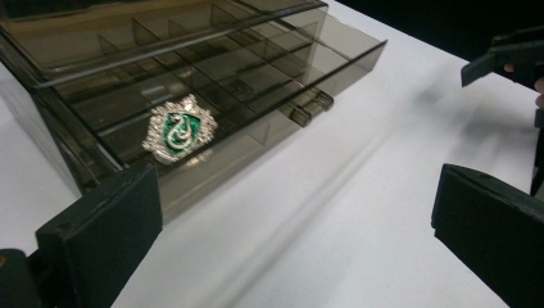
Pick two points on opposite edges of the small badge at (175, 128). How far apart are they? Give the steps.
Actual size ≈ 3.7 cm
Endpoints: (144, 148), (205, 110)
Size in pixels = √((205 − 144)² + (148 − 110)²) = 72 px
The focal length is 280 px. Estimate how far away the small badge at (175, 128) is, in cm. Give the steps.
Depth = focal length × actual size / size in pixels = 280 × 3.7 / 72 = 14.4 cm
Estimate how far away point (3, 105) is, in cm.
23.7
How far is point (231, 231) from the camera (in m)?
0.201
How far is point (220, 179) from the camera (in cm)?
23.0
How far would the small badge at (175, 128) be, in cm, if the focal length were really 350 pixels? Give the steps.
Depth = focal length × actual size / size in pixels = 350 × 3.7 / 72 = 18.0 cm
